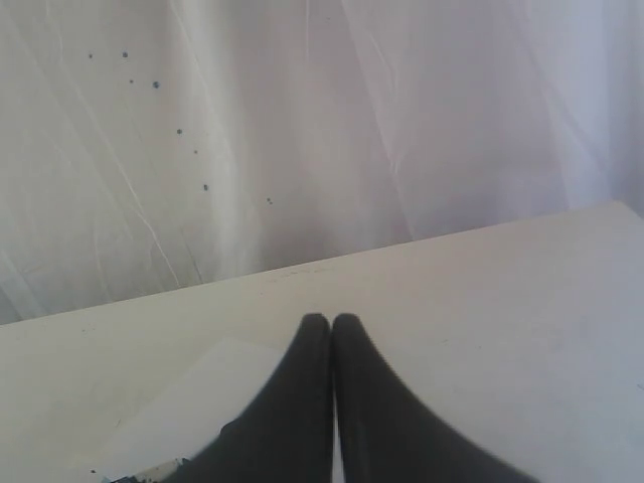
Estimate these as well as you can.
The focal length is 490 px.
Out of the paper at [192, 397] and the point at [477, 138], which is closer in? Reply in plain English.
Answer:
The paper at [192, 397], it seems.
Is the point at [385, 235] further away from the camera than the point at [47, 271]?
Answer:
no
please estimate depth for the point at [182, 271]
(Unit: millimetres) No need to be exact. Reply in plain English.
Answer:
That's 963 mm.
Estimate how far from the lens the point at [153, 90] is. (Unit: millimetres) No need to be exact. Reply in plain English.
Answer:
About 819 mm from the camera.
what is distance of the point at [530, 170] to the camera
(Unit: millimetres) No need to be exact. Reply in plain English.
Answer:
Approximately 775 mm.
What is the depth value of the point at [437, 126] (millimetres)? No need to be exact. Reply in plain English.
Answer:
766 mm, roughly.
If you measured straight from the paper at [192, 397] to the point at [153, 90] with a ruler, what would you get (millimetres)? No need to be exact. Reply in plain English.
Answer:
500 mm
